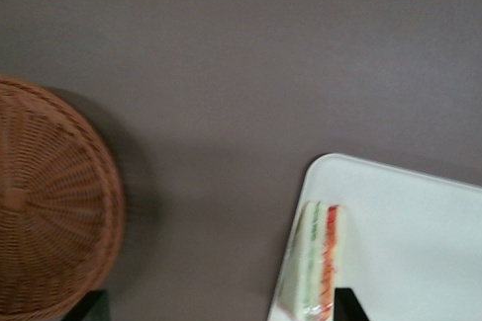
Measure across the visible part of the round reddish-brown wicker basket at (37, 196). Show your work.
True size ≈ 27.0 cm
Opposite edges: (37, 86), (37, 319)
Size in the image = 319 - 86 = 233 px
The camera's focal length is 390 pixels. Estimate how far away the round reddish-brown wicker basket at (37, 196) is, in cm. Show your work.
Distance = focal length * true size / size in the image = 390 * 27.0 / 233 = 45.2 cm
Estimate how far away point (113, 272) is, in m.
0.497
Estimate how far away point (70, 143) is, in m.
0.454
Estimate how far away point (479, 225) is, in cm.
47.9
